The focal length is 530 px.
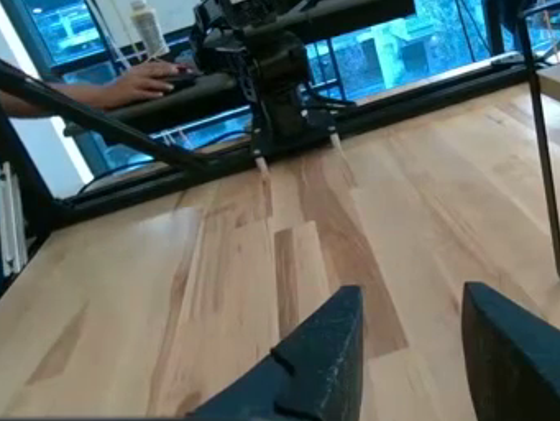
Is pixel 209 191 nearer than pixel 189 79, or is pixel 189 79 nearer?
pixel 209 191

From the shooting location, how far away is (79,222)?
785 mm

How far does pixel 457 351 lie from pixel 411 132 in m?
0.42

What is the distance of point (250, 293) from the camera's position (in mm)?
471

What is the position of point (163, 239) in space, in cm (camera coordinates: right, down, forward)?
(-13.1, 3.3, 64.3)

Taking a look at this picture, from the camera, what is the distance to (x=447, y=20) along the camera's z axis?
318.5 cm

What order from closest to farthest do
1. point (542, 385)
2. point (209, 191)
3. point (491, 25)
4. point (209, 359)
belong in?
1. point (542, 385)
2. point (209, 359)
3. point (209, 191)
4. point (491, 25)

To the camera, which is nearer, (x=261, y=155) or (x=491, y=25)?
(x=261, y=155)

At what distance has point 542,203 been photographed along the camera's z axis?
0.44 metres

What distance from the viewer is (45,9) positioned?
11.827 ft

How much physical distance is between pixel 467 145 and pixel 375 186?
12.4cm

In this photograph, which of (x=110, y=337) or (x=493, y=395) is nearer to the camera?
(x=493, y=395)

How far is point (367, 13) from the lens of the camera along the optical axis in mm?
1031

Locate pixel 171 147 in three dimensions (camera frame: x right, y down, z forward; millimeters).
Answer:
(-145, -87, 762)

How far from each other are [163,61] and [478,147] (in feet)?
2.71

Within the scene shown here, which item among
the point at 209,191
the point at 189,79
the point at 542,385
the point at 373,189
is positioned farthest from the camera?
the point at 189,79

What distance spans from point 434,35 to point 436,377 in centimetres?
327.1

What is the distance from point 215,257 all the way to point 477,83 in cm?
45.7

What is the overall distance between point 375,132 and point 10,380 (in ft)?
1.66

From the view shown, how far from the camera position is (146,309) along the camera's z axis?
50.7cm

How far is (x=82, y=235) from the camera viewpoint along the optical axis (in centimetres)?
73.4

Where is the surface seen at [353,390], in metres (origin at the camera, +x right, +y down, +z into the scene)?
(0.012, 0.028, 0.082)

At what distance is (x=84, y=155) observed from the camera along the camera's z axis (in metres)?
3.29
